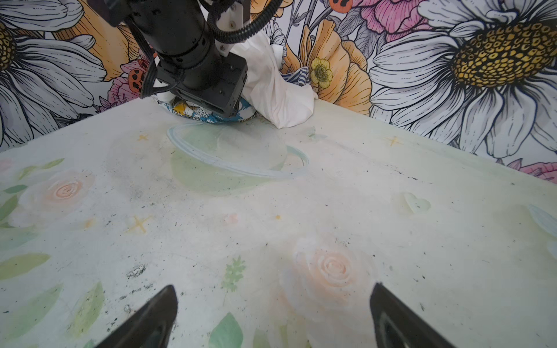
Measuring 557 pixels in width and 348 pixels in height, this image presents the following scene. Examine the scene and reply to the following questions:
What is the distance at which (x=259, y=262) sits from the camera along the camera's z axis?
22.0 centimetres

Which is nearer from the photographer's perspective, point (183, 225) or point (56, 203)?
point (183, 225)

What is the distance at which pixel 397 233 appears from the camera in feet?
0.80

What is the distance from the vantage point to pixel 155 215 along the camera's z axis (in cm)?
25.7

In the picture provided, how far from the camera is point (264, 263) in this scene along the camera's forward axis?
0.718 ft

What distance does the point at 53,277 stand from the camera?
20.8 cm

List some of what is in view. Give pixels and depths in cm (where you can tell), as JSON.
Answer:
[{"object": "clear plastic bowl", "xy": [238, 157]}, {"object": "black-and-white striped cloth", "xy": [296, 75], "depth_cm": 46.5}]

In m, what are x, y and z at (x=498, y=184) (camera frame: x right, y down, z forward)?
(0.344, 0.001, 0.298)

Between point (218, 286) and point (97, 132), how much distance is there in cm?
37.9

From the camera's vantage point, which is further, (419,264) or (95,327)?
(419,264)

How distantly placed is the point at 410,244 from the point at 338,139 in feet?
0.65

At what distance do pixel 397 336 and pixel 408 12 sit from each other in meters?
0.43

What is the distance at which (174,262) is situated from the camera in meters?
0.22

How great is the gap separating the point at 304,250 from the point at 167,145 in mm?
290

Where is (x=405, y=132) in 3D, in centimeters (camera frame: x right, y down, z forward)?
(25.8, -9.4, 38.1)

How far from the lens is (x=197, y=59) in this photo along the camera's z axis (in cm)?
19.1

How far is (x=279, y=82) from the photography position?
39.0 cm
